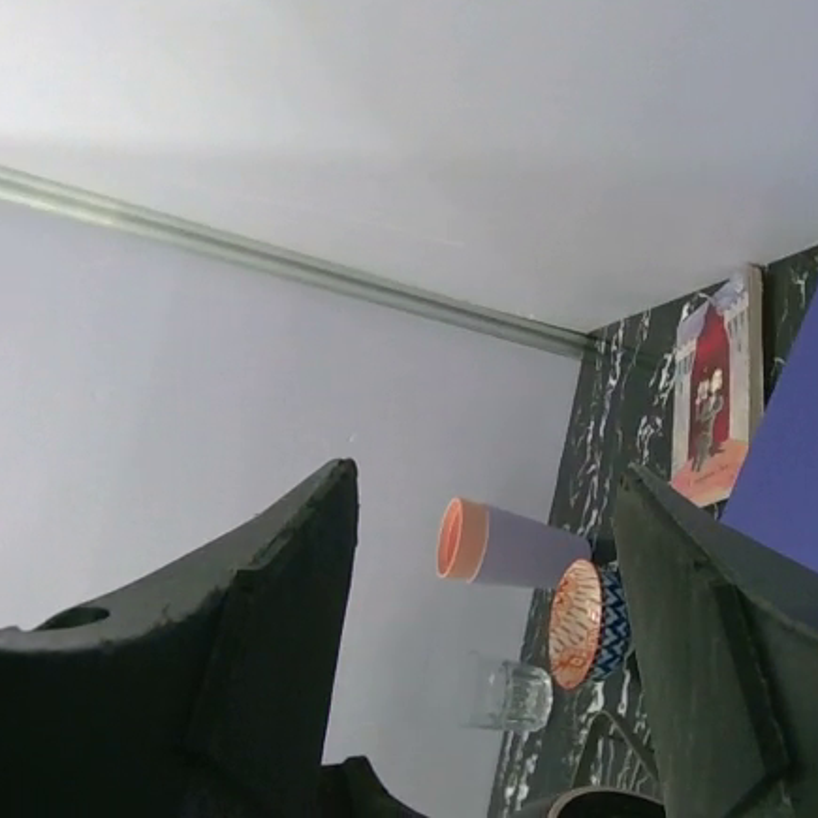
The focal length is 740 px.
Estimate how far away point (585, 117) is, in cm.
46.3
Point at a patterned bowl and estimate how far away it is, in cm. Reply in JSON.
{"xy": [580, 606], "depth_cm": 71.9}
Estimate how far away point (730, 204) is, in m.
0.540
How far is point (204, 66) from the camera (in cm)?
50.2
